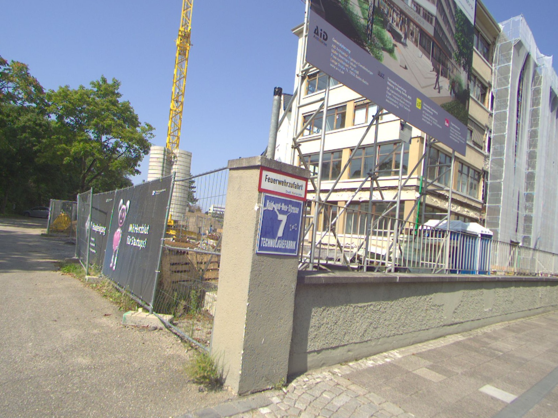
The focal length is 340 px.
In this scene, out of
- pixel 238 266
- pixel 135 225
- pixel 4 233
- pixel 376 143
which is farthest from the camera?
pixel 4 233

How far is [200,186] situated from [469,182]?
101ft

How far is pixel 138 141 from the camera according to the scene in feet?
90.6

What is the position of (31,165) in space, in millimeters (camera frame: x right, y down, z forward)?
(-24139, -4029, 32924)

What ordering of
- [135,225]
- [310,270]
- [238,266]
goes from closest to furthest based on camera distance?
[310,270] < [135,225] < [238,266]

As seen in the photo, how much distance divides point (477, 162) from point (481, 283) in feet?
90.9

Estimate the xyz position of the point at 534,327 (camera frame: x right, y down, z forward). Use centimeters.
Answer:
(545, 243, 744)

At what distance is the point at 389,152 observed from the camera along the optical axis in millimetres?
5934

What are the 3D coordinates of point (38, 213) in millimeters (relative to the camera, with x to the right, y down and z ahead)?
(-32681, 522, 45851)

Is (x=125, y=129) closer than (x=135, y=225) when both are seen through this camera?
No

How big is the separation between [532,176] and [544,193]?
484 centimetres

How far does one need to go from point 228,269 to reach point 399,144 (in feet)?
27.7

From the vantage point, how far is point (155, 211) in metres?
5.05

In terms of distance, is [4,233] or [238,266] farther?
[4,233]

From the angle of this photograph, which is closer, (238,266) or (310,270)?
(310,270)

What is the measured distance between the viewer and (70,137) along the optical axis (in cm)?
2868

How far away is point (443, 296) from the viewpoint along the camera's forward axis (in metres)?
5.54

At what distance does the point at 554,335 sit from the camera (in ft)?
22.2

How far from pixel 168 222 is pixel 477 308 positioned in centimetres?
580

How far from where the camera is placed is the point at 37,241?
48.9 feet

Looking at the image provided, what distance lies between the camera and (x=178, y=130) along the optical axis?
92.0 feet

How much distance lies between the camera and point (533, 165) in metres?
33.9

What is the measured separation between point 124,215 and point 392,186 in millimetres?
21358
